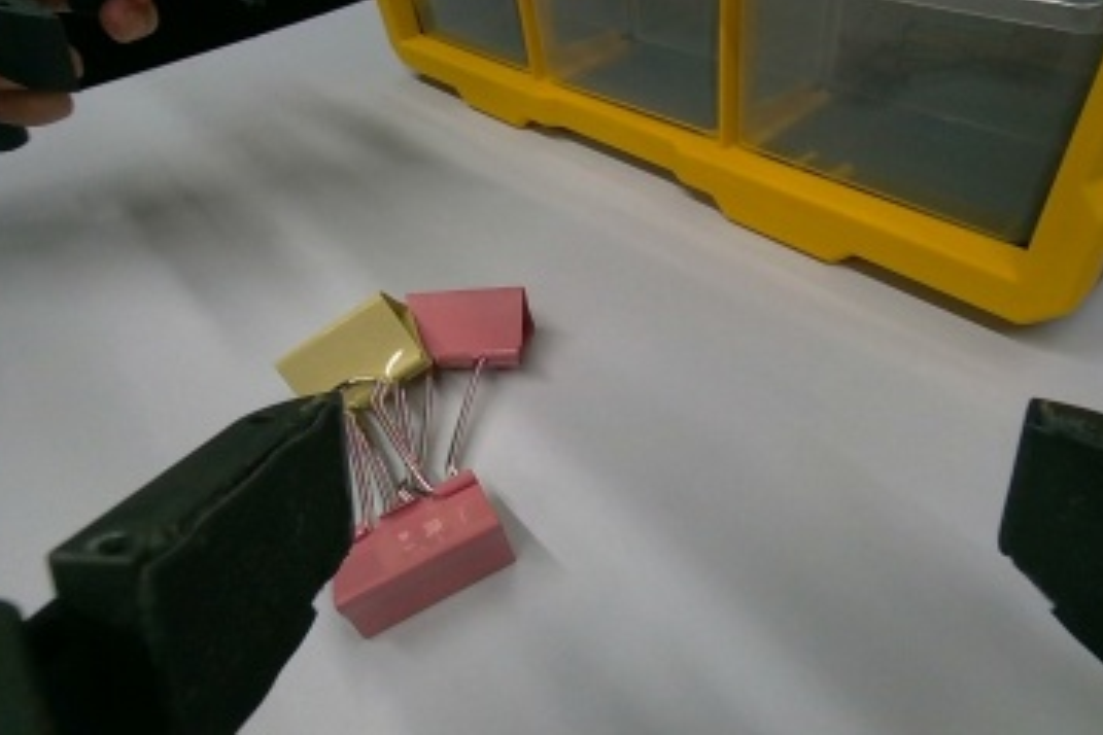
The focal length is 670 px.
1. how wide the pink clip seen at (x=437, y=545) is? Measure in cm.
Just about 2.5 centimetres.
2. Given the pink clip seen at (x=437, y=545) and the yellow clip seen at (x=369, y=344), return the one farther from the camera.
The yellow clip is farther.
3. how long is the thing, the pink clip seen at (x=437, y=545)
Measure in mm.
Best guess, 41 millimetres.
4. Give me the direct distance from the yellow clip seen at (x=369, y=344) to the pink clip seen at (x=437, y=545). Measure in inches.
~3.0 inches
